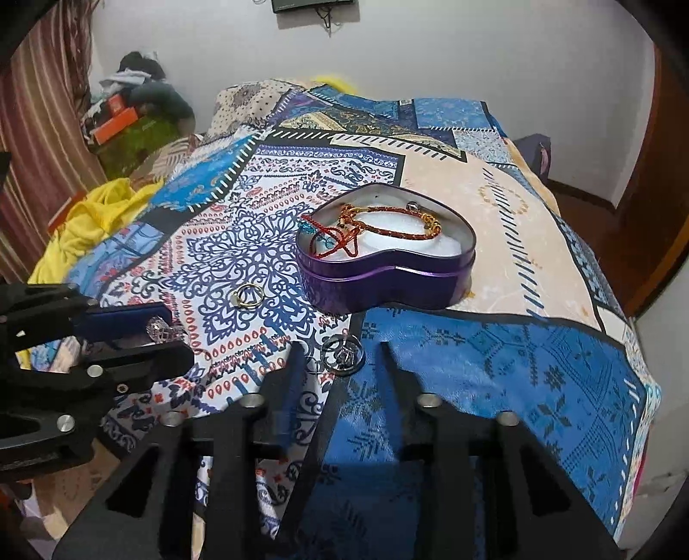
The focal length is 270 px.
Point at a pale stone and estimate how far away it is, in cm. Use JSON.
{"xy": [246, 296], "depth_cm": 16.1}
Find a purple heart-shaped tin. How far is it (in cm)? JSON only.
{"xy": [388, 280], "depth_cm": 13.3}
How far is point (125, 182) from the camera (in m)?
0.52
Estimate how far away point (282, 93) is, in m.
0.49
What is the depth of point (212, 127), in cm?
53.8
